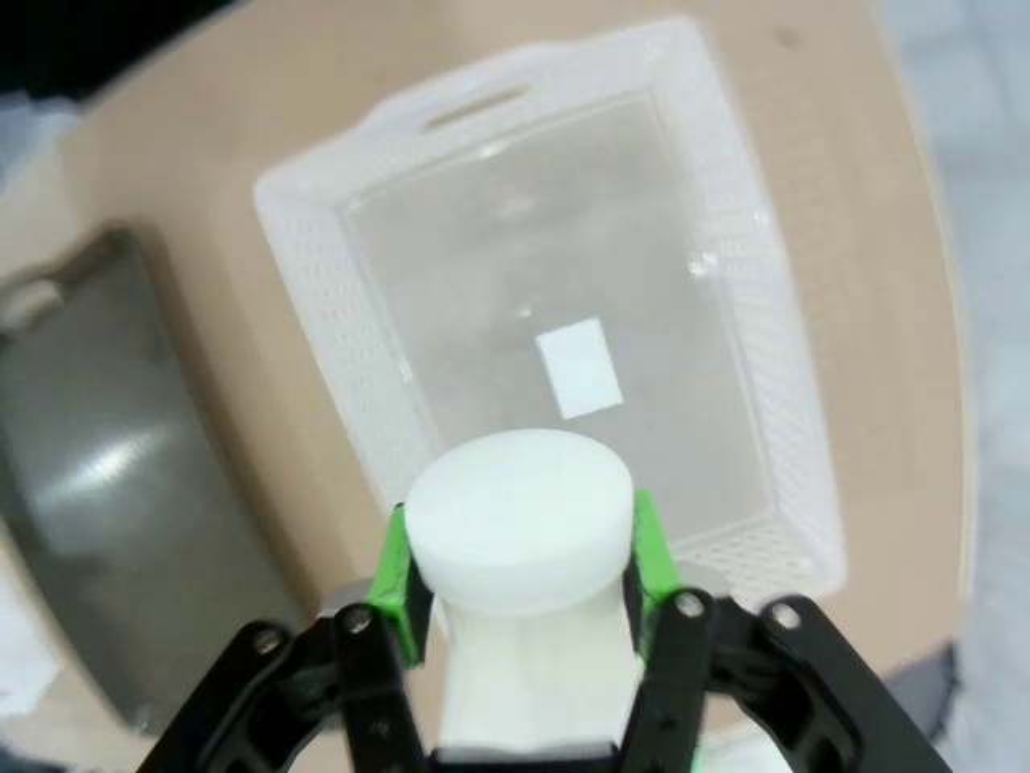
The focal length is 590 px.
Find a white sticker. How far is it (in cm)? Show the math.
Pixel: (573, 353)
Edge pixels: (566, 328), (592, 410)
Apparent size = √((592 - 566)² + (410 - 328)²) = 86 px
Real size ≈ 4.9 cm
Depth = focal length · real size / apparent size = 590 · 4.9 / 86 = 33.6 cm
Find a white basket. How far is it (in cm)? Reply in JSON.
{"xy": [567, 192], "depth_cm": 30.1}
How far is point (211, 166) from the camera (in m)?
0.304
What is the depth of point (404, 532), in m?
0.134
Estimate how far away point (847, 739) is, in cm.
6.7
